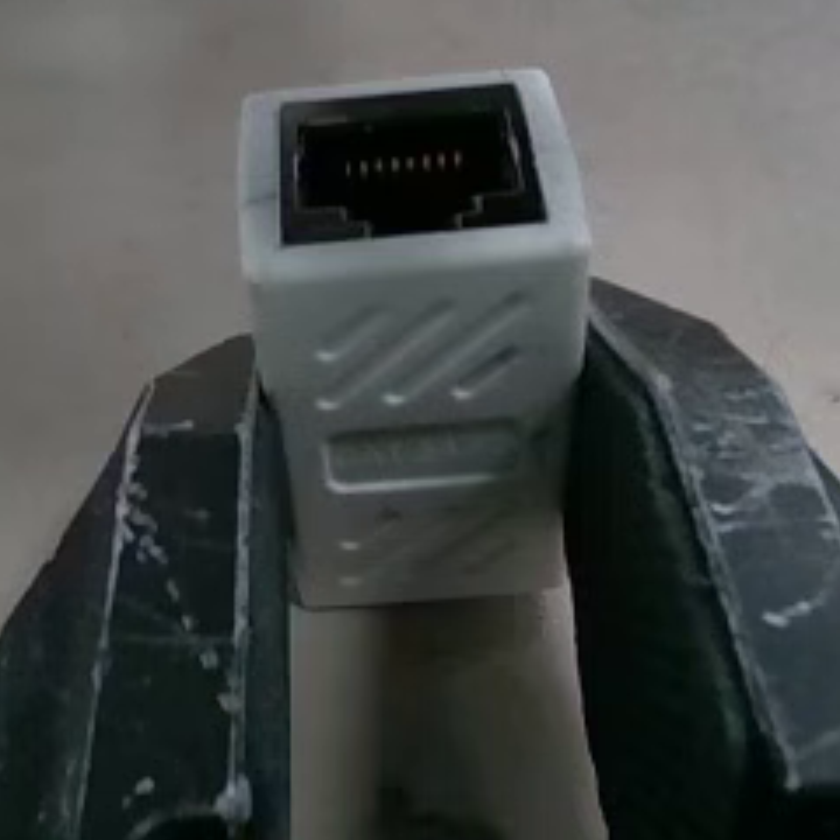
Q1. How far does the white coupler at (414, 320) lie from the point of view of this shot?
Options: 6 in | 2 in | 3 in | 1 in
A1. 3 in

